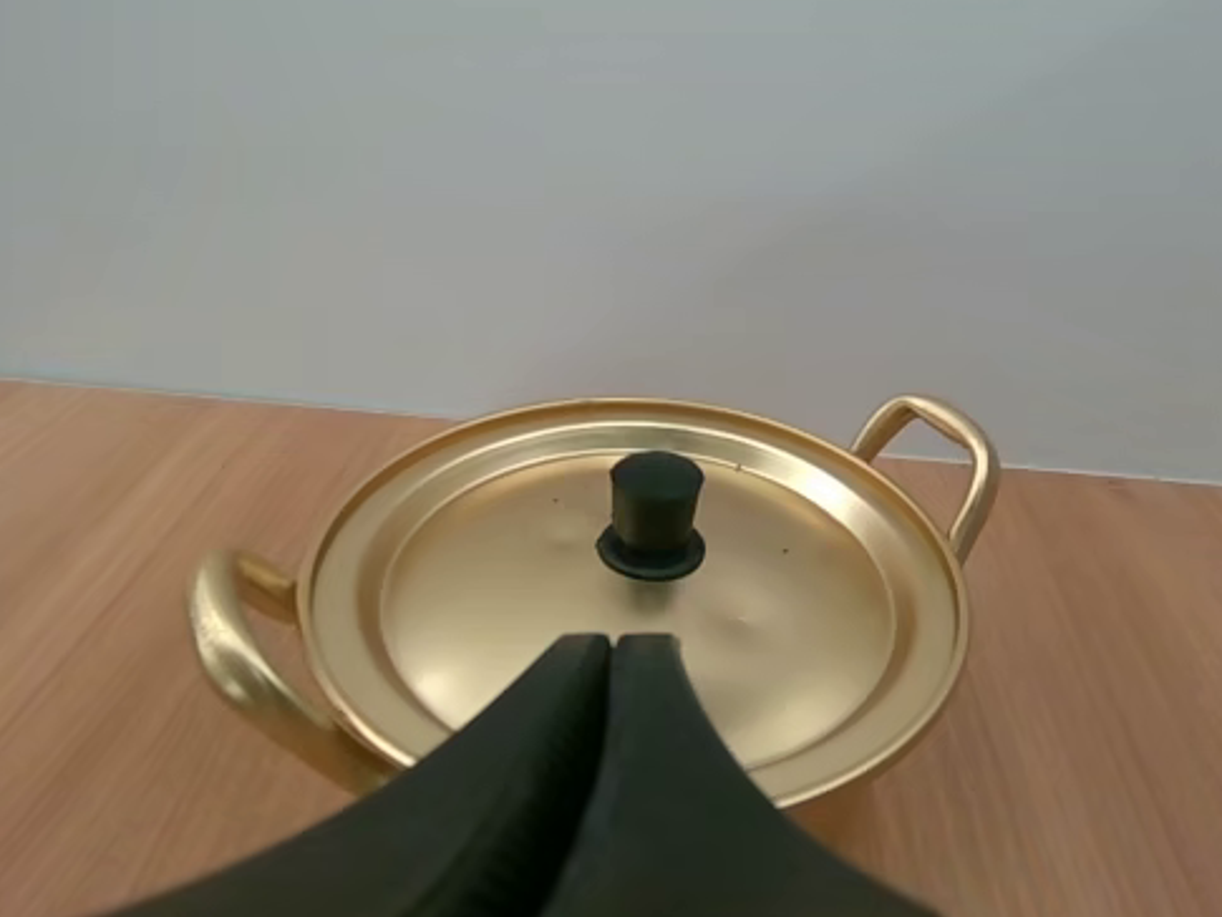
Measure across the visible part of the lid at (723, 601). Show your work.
Actual size: about 15.6 cm
Endpoints: (312, 560), (967, 626)
Size in the image = sqrt((967 - 312)^2 + (626 - 560)^2) = 658 px
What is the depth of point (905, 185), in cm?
38.7
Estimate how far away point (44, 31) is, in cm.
36.0
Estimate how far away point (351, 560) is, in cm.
22.7
